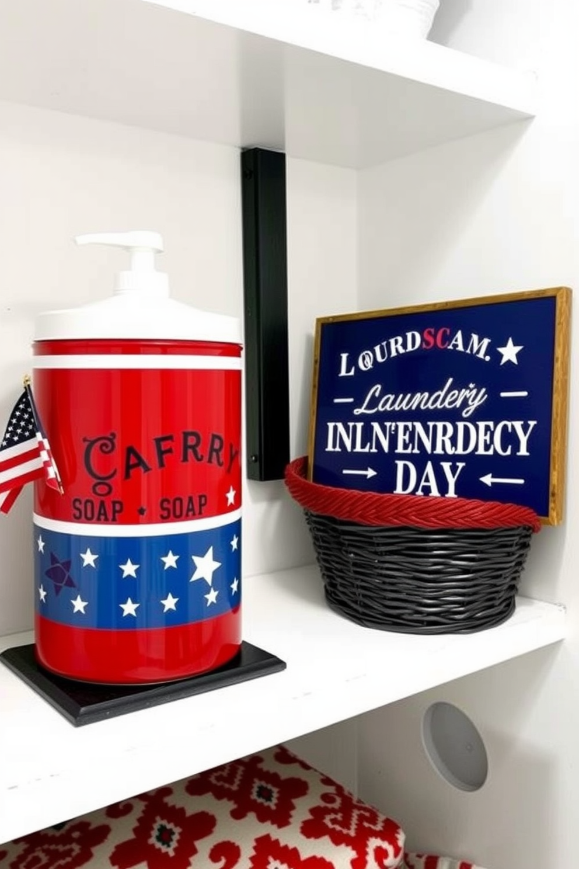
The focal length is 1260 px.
Prompt: For my lab report, what is the width of the patriotic soap dispenser near 137,482, in mm? A rough figure will do. Reply in plain English.
Response: My estimate is 112 mm.

Prompt: How far would I have to move to get from the black wicker basket near 416,556 to the patriotic soap dispenser near 137,482 in a straight line, in mm? A rough figure will do. Reply in plain English.
Response: ~193 mm

Prompt: What's the black metal bracket near 265,315's width, in mm? A rough figure will do. Reply in plain English.
Response: My estimate is 29 mm.

Prompt: Would a ruler show the navy blue wooden sign near 447,400 as wider than 270 mm? (yes/no)
Response: no

Prompt: Let me check the distance from the navy blue wooden sign near 447,400 to the black metal bracket near 265,315. Use mm. A rough figure will do. Reply in plain English.
Response: Straight line: 157 mm.

Prompt: Which is farther out, the black metal bracket near 265,315 or the black wicker basket near 416,556? Reply in plain English.
Response: The black metal bracket, it's more distant.

Prompt: What is the real-world size of the patriotic soap dispenser near 137,482 at its longest, in mm? A rough figure will do. Reply in plain English.
Response: Somewhere around 249 mm.

